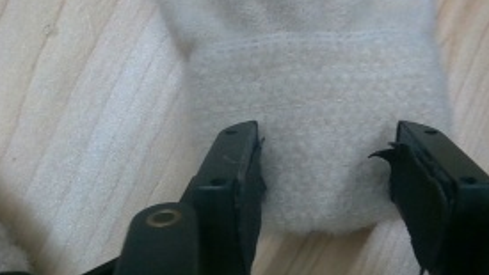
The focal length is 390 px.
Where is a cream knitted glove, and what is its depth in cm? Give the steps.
Pixel: (301, 23)
Endpoints: (191, 99), (437, 60)
Span in the image = √((437 − 191)² + (99 − 60)²) = 249 px
Physical span ≈ 7.1 cm
Depth = focal length × physical span / span in the image = 390 × 7.1 / 249 = 11.1 cm
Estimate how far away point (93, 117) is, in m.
0.115
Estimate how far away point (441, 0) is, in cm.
13.4
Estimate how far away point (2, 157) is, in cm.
11.1
